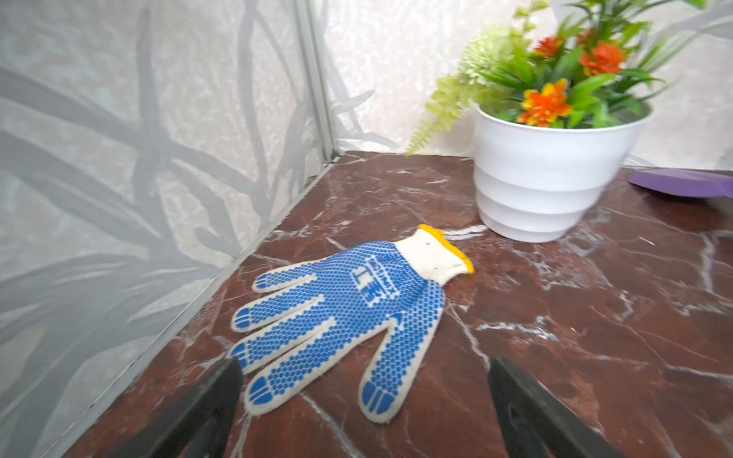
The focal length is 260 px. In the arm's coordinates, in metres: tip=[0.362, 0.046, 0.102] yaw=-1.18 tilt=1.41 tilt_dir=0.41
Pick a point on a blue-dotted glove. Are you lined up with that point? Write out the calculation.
Blue-dotted glove: pixel (352, 294)
Spot straight below the gripper: below the image
Offset right in the image ≈ -0.021 m
Offset up in the image ≈ 0.109 m
Image right, in the arm's axes = (cos(yaw), sin(yaw)) = (cos(-1.18), sin(-1.18)) = (0.381, -0.925)
Image up, in the arm's axes = (-sin(yaw), cos(yaw)) = (0.925, 0.381)
Move = offset right * image right + offset up * image up = -0.021 * (0.381, -0.925) + 0.109 * (0.925, 0.381) = (0.093, 0.061) m
Goal = tip + move = (0.362, 0.046) + (0.093, 0.061) = (0.455, 0.107) m
Length of the move = sqrt(0.093^2 + 0.061^2) = 0.111 m
Lined up (within 0.02 m)? 0.111 >= 0.02, so no
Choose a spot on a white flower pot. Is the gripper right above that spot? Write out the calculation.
White flower pot: pixel (543, 174)
Spot straight below the gripper: below the image
Offset right in the image ≈ 0.143 m
Offset up in the image ≈ 0.143 m
Image right, in the arm's axes = (cos(yaw), sin(yaw)) = (cos(-1.18), sin(-1.18)) = (0.381, -0.925)
Image up, in the arm's axes = (-sin(yaw), cos(yaw)) = (0.925, 0.381)
Move = offset right * image right + offset up * image up = 0.143 * (0.381, -0.925) + 0.143 * (0.925, 0.381) = (0.187, -0.078) m
Goal = tip + move = (0.362, 0.046) + (0.187, -0.078) = (0.549, -0.032) m
Length of the move = sqrt(0.187^2 + (-0.078)^2) = 0.203 m
Lined up (within 0.02 m)? 0.203 >= 0.02, so no
